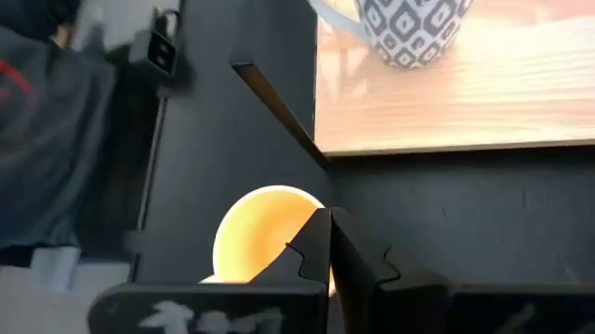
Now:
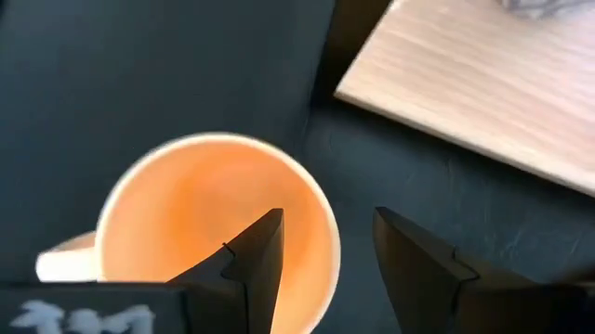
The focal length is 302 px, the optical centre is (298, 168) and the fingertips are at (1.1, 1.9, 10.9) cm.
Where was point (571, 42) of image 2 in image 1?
[453, 66]
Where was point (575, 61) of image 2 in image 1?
[462, 74]
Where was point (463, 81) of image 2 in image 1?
[395, 115]
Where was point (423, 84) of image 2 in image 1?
[371, 127]
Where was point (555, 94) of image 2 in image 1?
[460, 96]
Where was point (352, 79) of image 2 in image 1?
[327, 141]
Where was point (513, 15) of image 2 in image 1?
[409, 69]
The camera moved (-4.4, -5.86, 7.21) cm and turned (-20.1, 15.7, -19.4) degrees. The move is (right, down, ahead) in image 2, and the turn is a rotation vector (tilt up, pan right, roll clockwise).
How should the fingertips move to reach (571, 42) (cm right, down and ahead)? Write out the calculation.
Same point in image 1: (453, 66)
Lens distortion: small
With the camera's turn undone = (453, 66) rotated by (20.1, -15.7, 19.4) degrees = (419, 1)
Shift in x = 419 - 571 = -152 px
Pixels from centre = 419 - 298 = 121 px
Depth = (focal length * move right - pixels from centre * move ahead) / shift = (302 * (-4.4) - 121 * 7.21) / (-152) = (-1328.8 - 872.41) / (-152) = -2201.21 / (-152) = 14.5 cm
Right of the camera = (x - centre x) * depth / focal length = (571 - 298) * 14.5 / 302 = 13.1 cm
Down from the camera = (y - centre y) * depth / focal length = (42 - 168) * 14.5 / 302 = -6.0 cm
From the fingertips = (right, down, depth) - fingertips = (13.1, -6.0, 14.5) - (1.1, 1.9, 10.9) = (12.0, -7.9, 3.6) cm
Would closing now pinch that exact spot? no
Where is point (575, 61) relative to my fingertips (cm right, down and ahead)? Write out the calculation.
Same point in image 1: (462, 74)
Lens distortion: small
With the camera's turn undone = (462, 74) rotated by (20.1, -15.7, 19.4) degrees = (422, 14)
Shift in x = 422 - 575 = -153 px
Pixels from centre = 422 - 298 = 124 px
Depth = (focal length * move right - pixels from centre * move ahead) / shift = (302 * (-4.4) - 124 * 7.21) / (-153) = (-1328.8 - 894.04) / (-153) = -2222.84 / (-153) = 14.5 cm
Right of the camera = (x - centre x) * depth / focal length = (575 - 298) * 14.5 / 302 = 13.3 cm
Down from the camera = (y - centre y) * depth / focal length = (61 - 168) * 14.5 / 302 = -5.1 cm
From the fingertips = (right, down, depth) - fingertips = (13.3, -5.1, 14.5) - (1.1, 1.9, 10.9) = (12.2, -7.0, 3.6) cm
Would closing now pinch that exact spot? no
